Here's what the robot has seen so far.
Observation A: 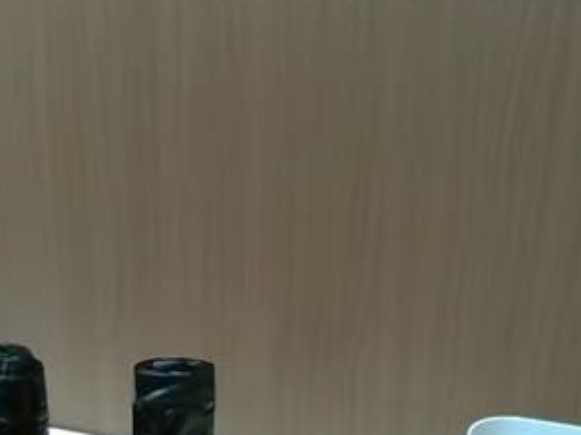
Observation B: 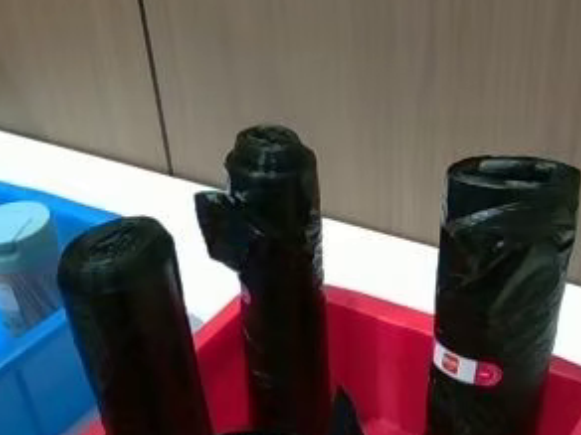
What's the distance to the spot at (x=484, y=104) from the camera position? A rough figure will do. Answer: about 486 mm
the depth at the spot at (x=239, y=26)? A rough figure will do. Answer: about 559 mm
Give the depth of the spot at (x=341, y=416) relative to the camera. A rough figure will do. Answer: about 190 mm
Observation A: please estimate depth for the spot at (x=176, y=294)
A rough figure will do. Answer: about 619 mm
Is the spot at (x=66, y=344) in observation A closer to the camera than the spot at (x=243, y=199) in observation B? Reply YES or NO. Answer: NO
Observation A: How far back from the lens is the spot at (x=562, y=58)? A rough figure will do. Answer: about 521 mm
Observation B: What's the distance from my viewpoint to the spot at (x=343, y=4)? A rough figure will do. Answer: about 507 mm
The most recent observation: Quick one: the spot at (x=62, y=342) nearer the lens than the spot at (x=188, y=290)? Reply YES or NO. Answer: YES
